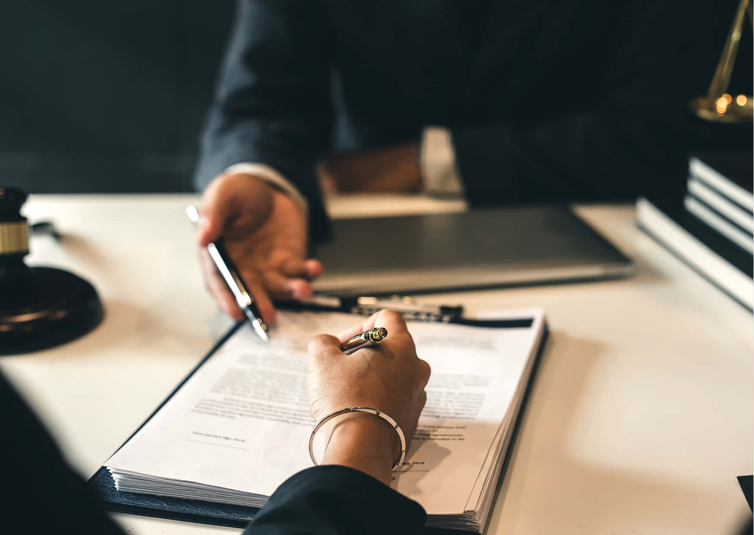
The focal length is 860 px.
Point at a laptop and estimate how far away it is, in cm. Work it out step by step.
Location: (465, 251)
Edges: (318, 256), (628, 258)
Span in pixels = √((628 − 318)² + (258 − 256)²) = 310 px
Physical span ≈ 26.9 cm
Depth = focal length × physical span / span in pixels = 860 × 26.9 / 310 = 74.6 cm
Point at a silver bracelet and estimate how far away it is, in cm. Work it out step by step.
Location: (360, 410)
Edges: (314, 426), (403, 432)
Span in pixels = √((403 − 314)² + (432 − 426)²) = 89 px
Physical span ≈ 5.1 cm
Depth = focal length × physical span / span in pixels = 860 × 5.1 / 89 = 49.3 cm
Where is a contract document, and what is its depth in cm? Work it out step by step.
Location: (277, 421)
Edges: (105, 463), (521, 397)
Span in pixels = √((521 − 105)² + (463 − 397)²) = 421 px
Physical span ≈ 26.4 cm
Depth = focal length × physical span / span in pixels = 860 × 26.4 / 421 = 53.9 cm
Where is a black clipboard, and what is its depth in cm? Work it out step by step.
Location: (243, 511)
Edges: (103, 504), (533, 379)
Span in pixels = √((533 − 103)² + (504 − 379)²) = 448 px
Physical span ≈ 25.6 cm
Depth = focal length × physical span / span in pixels = 860 × 25.6 / 448 = 49.1 cm
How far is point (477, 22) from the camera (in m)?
1.020
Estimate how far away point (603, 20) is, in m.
1.008
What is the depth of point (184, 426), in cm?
53.9
